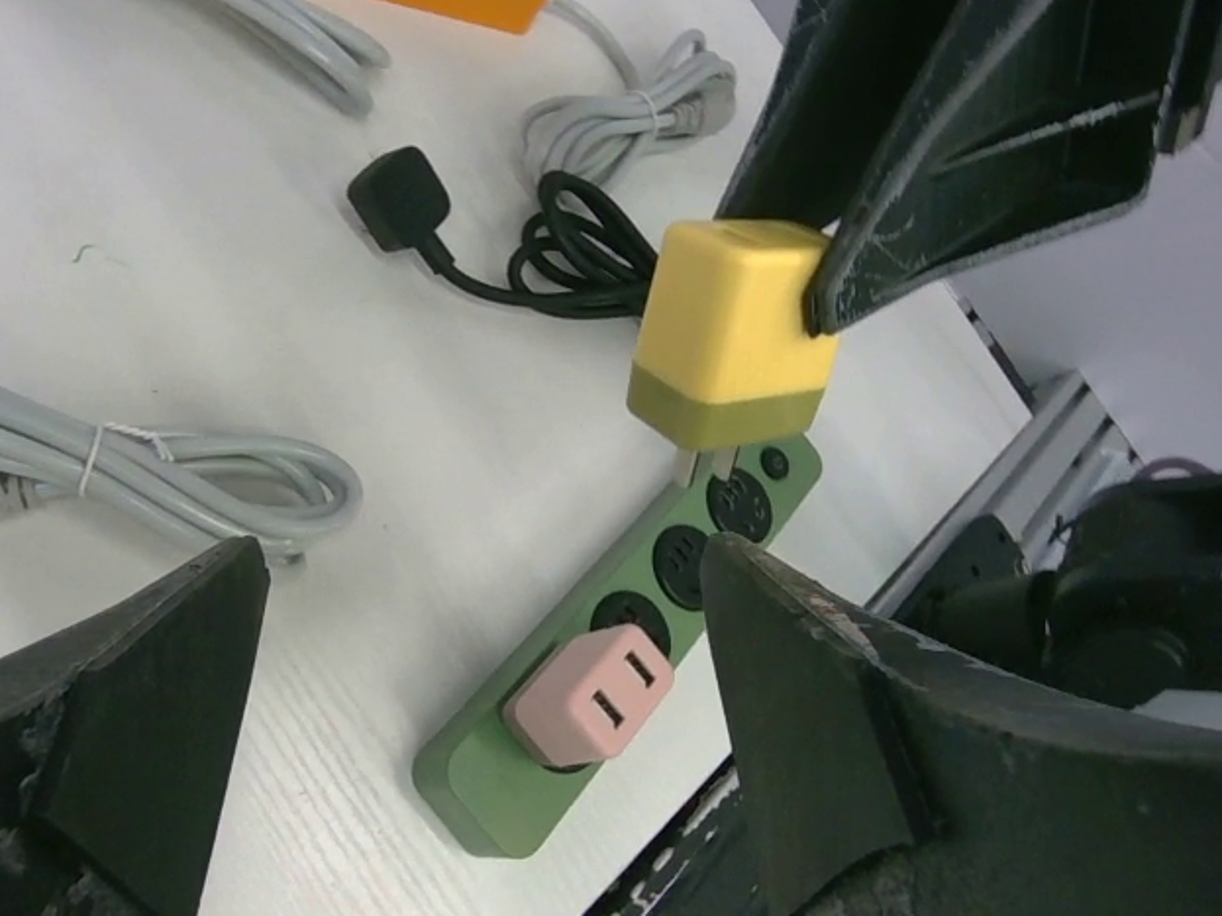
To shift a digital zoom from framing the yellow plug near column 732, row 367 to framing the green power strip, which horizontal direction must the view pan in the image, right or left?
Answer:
left
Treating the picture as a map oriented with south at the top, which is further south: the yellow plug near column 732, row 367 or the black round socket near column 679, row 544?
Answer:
the yellow plug
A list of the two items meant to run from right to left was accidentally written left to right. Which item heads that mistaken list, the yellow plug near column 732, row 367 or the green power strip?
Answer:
the green power strip
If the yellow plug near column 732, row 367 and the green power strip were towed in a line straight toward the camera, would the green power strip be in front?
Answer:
no
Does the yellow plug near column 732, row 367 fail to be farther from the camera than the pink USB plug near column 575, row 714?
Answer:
yes
